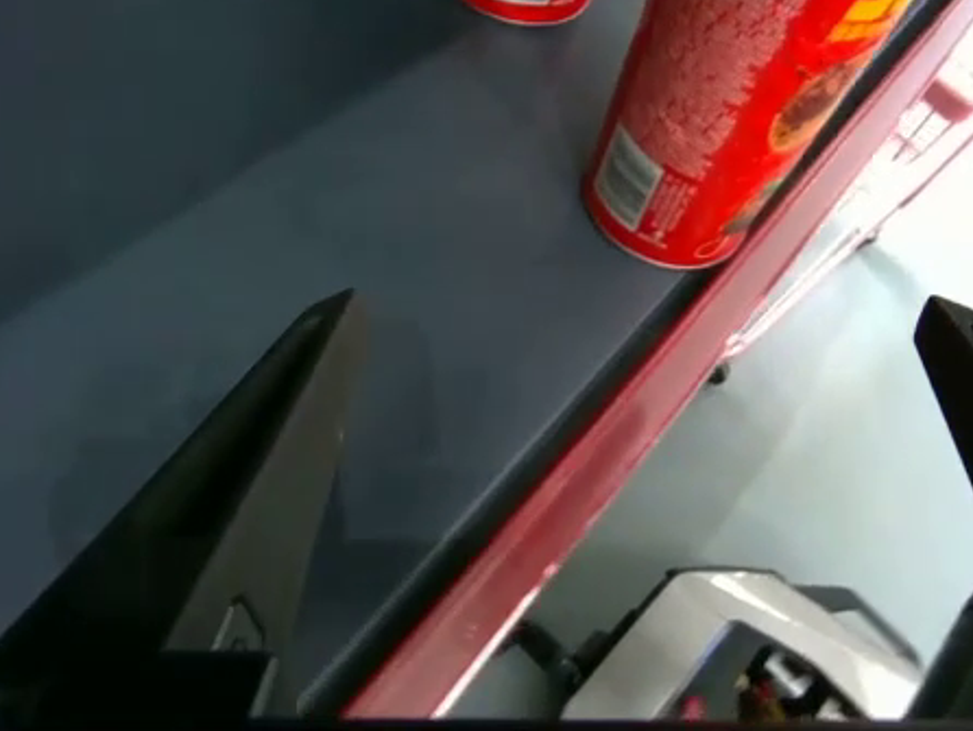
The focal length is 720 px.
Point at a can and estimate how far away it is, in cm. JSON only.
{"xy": [771, 18], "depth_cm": 18.2}
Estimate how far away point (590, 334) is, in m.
0.25
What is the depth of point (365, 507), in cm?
20.4
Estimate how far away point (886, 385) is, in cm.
147.0
